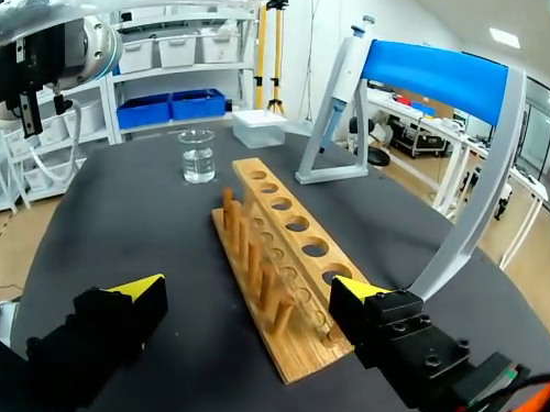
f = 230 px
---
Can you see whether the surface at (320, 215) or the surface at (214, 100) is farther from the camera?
The surface at (214, 100).
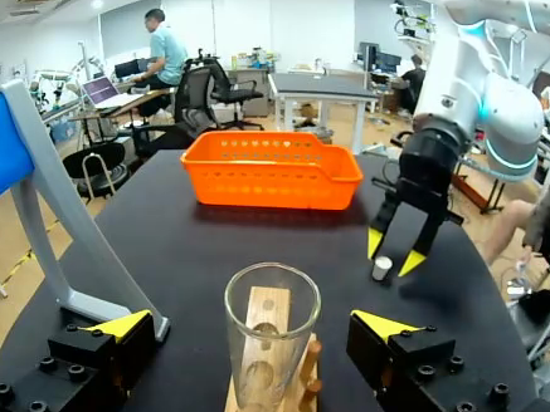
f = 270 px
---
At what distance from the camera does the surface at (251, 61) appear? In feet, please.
11.6 ft.
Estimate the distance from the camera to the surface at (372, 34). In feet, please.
13.7 ft.
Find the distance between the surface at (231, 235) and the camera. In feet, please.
1.3 ft.
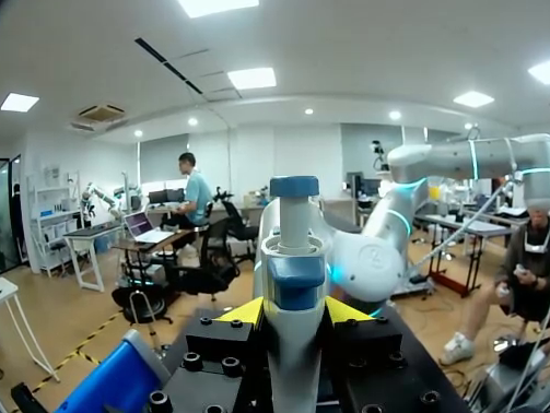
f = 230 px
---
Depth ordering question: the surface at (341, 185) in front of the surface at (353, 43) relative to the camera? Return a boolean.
False
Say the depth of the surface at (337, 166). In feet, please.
17.3 ft.
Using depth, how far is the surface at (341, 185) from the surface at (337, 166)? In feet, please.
1.5 ft.
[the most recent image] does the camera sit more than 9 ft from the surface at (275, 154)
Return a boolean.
True
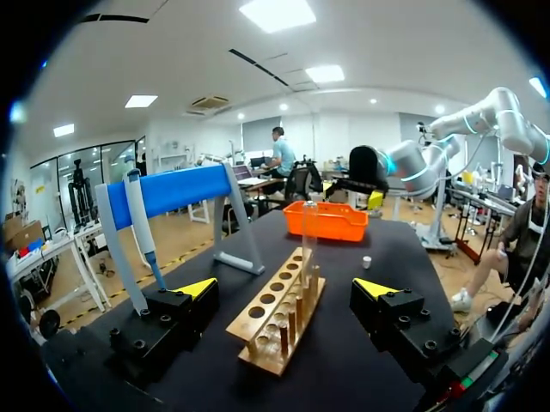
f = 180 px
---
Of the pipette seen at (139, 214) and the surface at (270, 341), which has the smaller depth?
The pipette seen at (139, 214).
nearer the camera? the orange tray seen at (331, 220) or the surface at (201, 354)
The surface at (201, 354).
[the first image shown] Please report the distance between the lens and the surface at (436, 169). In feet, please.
8.5 ft.
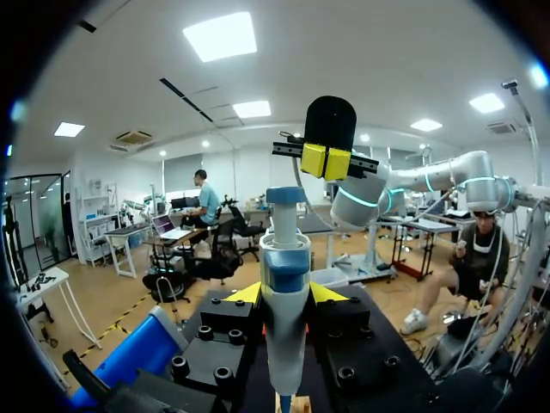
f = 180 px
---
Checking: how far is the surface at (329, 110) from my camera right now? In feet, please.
0.6 ft.
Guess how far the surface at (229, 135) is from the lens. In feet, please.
12.7 ft.
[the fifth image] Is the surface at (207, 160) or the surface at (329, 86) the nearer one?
The surface at (329, 86).
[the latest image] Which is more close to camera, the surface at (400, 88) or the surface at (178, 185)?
The surface at (400, 88).
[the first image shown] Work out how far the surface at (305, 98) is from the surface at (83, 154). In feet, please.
7.9 ft.
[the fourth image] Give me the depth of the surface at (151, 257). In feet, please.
0.7 ft.
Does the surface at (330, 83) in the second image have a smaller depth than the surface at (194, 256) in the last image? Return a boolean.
True
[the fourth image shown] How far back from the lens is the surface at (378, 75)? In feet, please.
7.3 ft.
